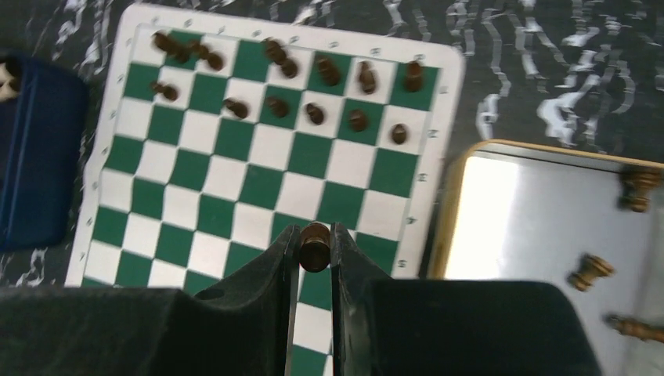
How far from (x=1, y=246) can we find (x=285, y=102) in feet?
0.917

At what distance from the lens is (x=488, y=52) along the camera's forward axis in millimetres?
276

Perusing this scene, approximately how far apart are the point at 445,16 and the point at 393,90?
75 mm

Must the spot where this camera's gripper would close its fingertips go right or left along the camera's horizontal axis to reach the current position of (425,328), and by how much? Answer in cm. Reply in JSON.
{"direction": "right", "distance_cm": 1.6}

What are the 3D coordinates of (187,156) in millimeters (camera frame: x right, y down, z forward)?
(-138, -33, 321)

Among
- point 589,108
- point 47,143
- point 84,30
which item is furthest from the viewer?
point 84,30

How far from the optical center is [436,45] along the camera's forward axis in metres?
0.282

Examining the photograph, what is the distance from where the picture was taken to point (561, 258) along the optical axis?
0.259 metres

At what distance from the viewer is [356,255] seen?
103mm

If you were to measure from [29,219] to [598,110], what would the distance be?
1.628ft

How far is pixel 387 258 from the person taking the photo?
11.18 inches

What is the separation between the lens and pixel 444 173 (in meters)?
0.278

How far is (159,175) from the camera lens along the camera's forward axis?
1.070 ft

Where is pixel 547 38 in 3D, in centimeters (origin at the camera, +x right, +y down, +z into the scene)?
(17.1, -12.2, 26.8)

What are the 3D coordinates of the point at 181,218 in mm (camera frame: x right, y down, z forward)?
(-143, 25, 321)

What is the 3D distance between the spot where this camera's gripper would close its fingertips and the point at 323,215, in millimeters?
146

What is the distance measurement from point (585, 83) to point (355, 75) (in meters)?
0.180

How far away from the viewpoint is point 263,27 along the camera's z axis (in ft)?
1.021

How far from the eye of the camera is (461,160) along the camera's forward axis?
231 millimetres

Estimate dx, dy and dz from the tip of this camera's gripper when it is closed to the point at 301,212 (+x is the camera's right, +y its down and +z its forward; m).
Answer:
(-0.020, 0.001, 0.150)

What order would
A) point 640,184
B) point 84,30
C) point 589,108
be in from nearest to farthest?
point 640,184 < point 589,108 < point 84,30

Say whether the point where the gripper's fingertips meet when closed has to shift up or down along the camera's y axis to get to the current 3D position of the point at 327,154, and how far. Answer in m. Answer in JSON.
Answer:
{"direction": "up", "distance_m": 0.050}

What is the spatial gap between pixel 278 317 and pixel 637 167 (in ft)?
0.846

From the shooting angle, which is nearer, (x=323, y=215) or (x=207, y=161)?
(x=323, y=215)

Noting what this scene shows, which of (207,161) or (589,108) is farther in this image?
(207,161)

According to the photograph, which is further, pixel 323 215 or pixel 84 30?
pixel 84 30

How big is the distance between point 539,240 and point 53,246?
45.9 cm
